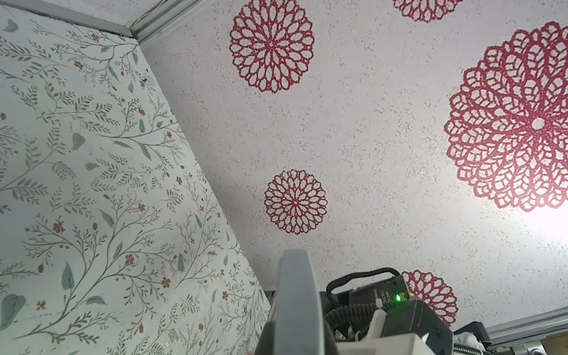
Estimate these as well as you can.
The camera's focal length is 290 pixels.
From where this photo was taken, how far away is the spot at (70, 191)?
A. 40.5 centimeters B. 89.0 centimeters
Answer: A
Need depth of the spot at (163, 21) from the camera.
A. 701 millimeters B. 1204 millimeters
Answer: A
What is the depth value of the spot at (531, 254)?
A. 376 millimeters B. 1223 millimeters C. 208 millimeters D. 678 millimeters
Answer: D
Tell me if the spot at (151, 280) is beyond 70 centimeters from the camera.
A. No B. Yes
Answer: A
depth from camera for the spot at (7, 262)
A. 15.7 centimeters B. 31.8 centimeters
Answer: B
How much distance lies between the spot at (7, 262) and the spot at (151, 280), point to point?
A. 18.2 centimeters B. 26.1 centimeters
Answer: A
